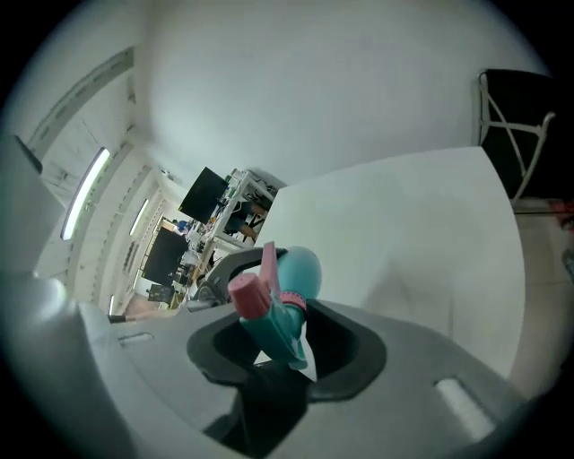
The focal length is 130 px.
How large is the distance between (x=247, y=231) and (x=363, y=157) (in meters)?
1.54

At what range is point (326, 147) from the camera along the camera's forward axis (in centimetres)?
103.2

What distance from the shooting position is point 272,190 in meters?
1.81

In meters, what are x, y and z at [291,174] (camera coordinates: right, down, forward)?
(0.043, -0.633, 1.485)

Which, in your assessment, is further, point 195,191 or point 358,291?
point 195,191

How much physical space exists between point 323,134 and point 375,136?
15.48 inches

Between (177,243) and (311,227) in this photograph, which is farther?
(177,243)

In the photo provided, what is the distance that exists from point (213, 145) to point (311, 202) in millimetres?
1581

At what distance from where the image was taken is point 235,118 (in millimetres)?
974

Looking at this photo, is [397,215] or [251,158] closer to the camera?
[397,215]

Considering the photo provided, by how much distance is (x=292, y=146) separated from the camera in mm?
1129

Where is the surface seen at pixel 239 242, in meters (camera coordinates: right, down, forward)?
(-0.547, 0.138, 1.469)

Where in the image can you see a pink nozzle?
[244, 293]

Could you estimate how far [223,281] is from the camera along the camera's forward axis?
162mm

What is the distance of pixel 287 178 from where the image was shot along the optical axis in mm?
1585

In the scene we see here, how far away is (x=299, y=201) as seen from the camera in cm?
51.1

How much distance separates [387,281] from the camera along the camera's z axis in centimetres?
21.0

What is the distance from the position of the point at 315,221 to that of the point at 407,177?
278 millimetres
